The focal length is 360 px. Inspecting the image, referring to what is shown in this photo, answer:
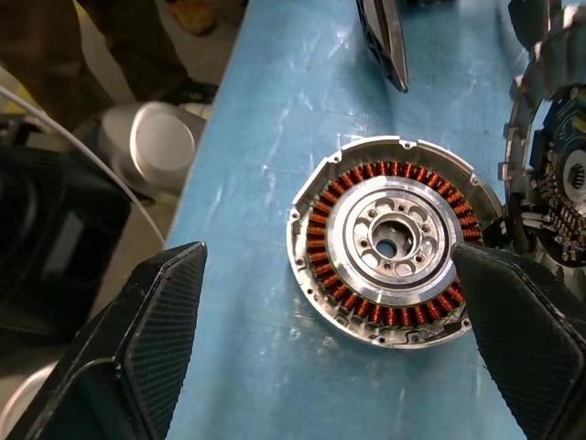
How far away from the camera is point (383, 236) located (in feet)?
0.54

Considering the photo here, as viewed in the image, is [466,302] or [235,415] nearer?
[466,302]

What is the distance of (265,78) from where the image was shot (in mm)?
228

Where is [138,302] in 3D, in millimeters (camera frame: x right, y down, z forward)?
(-28, 15, 67)

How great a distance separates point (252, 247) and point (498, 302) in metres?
0.13

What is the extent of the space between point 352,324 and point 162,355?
99 mm

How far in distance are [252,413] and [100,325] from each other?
0.406 ft

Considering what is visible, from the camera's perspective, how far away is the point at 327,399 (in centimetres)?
16.4

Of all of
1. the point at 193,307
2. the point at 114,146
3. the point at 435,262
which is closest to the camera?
the point at 193,307

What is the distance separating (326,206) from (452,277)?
6.1 centimetres

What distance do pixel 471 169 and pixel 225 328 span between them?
0.14m

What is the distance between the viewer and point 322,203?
165 mm

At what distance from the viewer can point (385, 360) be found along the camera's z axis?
0.551 feet

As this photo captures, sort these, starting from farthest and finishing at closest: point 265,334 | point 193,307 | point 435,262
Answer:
1. point 265,334
2. point 435,262
3. point 193,307

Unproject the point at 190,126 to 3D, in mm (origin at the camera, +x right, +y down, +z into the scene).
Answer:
(-98, -96, 365)

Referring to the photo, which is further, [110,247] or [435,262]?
[110,247]

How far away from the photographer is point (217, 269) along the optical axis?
0.19m

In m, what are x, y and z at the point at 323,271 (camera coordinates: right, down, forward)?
(0.015, 0.022, 0.155)

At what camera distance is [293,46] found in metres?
0.23

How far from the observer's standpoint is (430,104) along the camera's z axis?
0.21 m

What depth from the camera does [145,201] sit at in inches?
14.58

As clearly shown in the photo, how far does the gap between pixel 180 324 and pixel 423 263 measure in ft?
0.36

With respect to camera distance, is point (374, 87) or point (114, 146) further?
point (114, 146)
